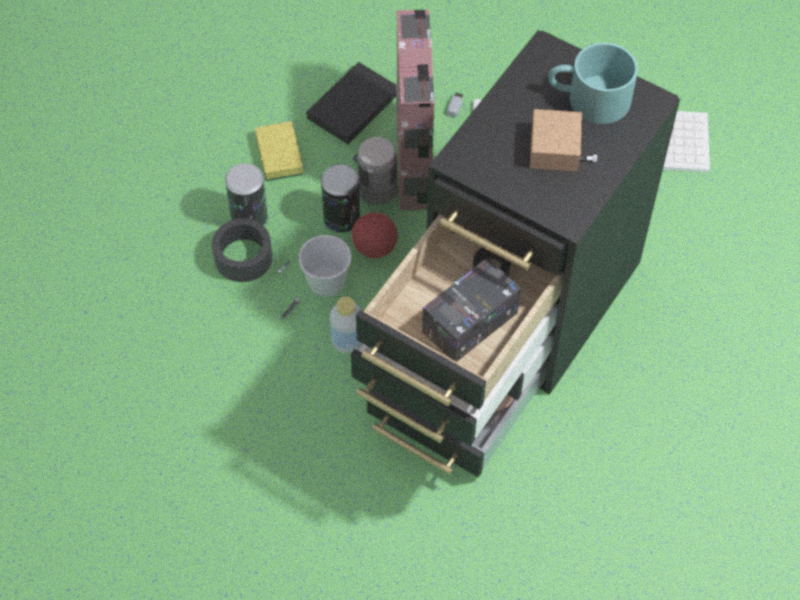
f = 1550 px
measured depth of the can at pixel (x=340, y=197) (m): 2.65
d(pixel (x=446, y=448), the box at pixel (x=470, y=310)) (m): 0.31
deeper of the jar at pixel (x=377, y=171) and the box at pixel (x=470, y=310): jar
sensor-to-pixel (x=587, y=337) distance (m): 2.62
